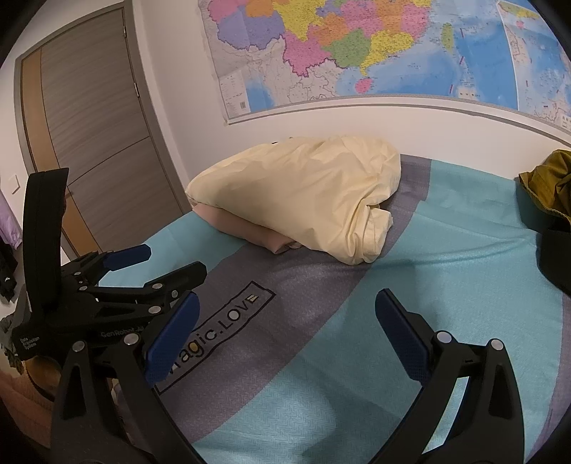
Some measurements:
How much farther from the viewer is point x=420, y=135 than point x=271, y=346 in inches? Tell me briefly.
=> Approximately 4.0 inches.
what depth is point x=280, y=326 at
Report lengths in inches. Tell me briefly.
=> Close to 7.1 inches.
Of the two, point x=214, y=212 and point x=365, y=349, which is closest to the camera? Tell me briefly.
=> Point x=365, y=349, it seems.
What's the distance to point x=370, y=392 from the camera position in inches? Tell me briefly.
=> Somewhere near 4.5 inches.
